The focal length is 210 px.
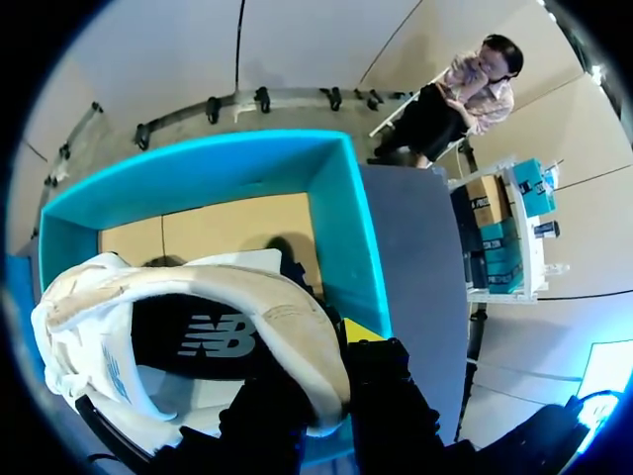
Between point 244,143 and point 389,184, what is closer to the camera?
point 244,143

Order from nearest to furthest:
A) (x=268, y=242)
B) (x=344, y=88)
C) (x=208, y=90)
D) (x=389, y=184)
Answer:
(x=268, y=242) → (x=389, y=184) → (x=208, y=90) → (x=344, y=88)

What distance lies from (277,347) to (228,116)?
55.44 inches

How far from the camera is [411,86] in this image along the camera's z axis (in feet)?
4.112

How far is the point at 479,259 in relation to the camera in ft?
3.527

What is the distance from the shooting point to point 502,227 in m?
0.902

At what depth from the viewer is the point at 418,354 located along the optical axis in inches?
12.60

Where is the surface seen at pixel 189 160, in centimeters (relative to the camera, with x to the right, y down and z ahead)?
(-11.6, -6.8, 13.3)

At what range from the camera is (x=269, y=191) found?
25.3 centimetres

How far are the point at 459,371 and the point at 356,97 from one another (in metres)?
1.763

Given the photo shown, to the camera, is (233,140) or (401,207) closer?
(233,140)

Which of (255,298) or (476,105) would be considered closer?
(255,298)

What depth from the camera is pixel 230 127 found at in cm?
101.4

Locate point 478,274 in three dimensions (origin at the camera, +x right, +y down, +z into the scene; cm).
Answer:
(96.0, 20.3, 109.6)

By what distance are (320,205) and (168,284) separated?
189 mm

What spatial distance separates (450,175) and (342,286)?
1.854 meters

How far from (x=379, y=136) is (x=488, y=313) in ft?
5.655

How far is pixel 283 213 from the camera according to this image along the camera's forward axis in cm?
27.3

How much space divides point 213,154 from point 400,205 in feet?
0.991

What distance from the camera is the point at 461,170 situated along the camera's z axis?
1656mm

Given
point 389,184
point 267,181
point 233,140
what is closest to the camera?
point 233,140

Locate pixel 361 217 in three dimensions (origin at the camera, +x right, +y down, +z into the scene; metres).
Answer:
(0.024, -0.020, 0.157)

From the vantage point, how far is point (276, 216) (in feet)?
0.885
